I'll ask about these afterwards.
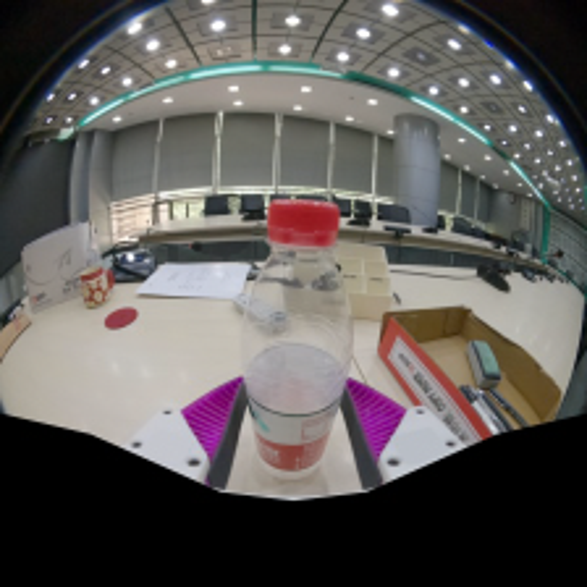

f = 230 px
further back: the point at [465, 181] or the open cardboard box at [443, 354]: The point at [465, 181]
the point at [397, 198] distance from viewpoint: 3.89 meters
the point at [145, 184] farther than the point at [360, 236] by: 1.90 meters
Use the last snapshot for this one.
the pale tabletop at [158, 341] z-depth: 0.34 meters
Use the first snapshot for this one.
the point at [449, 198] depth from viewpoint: 5.76 meters
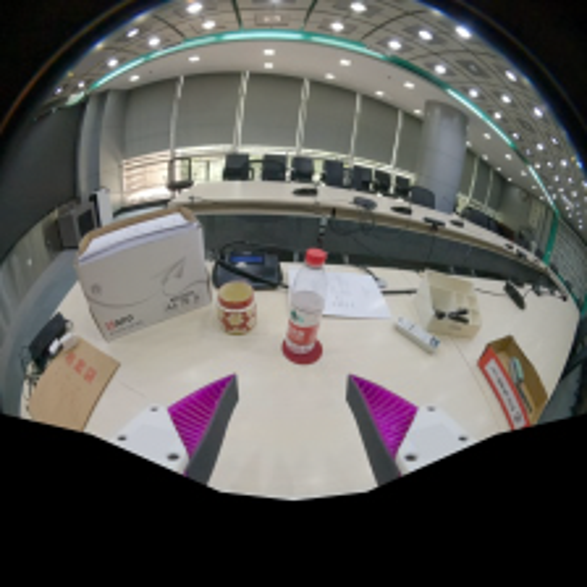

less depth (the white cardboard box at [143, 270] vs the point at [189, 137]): The white cardboard box at [143, 270]
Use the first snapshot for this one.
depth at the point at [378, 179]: 5.33 meters
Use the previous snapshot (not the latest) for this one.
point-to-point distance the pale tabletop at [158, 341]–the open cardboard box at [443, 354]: 0.51 meters
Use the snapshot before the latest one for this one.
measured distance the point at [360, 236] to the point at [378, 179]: 4.70 meters
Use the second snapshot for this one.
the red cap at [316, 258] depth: 0.36 meters
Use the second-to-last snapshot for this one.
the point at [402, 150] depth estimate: 3.40 meters
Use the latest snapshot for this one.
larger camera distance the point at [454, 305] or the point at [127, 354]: The point at [454, 305]
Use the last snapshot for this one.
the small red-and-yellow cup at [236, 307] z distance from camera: 0.46 meters
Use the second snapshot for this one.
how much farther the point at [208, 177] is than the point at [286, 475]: 3.68 meters
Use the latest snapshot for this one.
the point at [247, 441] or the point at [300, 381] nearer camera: The point at [247, 441]
